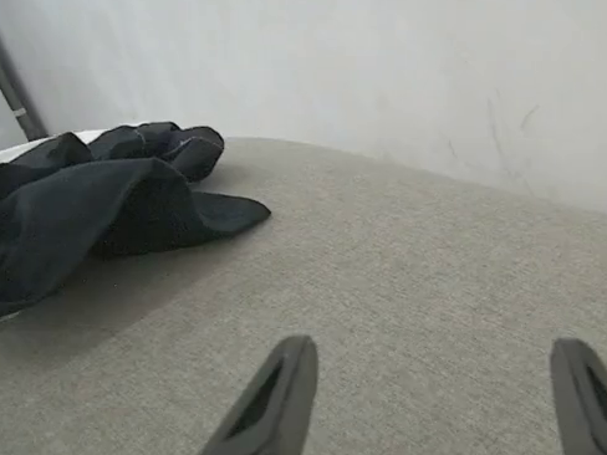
- depth at the spot at [423, 205] (centimeters): 38
- distance from the spot at [51, 239] to the spot at [271, 5] (centimeters): 48
- deeper object, the spot at [184, 96] vs the spot at [166, 308]: spot at [184, 96]
- the spot at [51, 239] depth (from camera) (centimeters): 31
